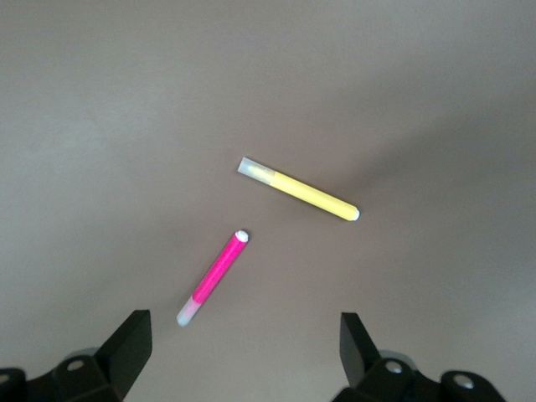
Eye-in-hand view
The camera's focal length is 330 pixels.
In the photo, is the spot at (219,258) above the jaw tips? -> Yes.
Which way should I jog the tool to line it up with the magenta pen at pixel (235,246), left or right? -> Left, I think.
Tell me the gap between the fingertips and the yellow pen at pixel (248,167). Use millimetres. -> It measures 181 millimetres.
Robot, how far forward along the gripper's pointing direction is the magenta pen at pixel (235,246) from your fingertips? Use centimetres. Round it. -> Still 18 centimetres.
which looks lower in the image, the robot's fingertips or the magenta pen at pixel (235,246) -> The robot's fingertips are lower in the image.
